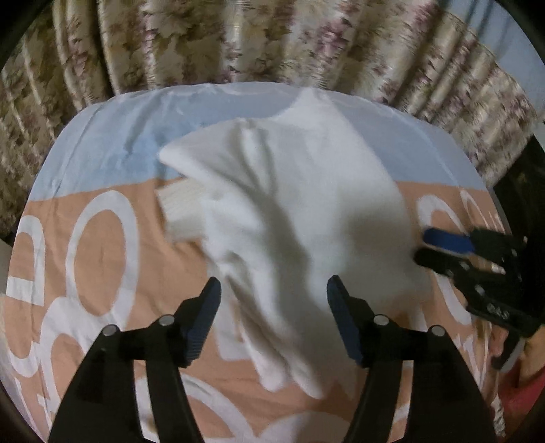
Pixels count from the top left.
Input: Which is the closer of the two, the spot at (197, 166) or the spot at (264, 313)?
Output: spot at (264, 313)
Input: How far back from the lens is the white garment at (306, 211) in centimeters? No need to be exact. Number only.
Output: 17
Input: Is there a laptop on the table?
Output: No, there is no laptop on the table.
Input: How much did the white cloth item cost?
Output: Can't tell from the photo.
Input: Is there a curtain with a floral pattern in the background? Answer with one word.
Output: Yes
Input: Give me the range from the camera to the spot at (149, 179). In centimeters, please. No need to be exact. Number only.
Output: 20
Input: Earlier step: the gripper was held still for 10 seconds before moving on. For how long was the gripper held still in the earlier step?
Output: 10 seconds
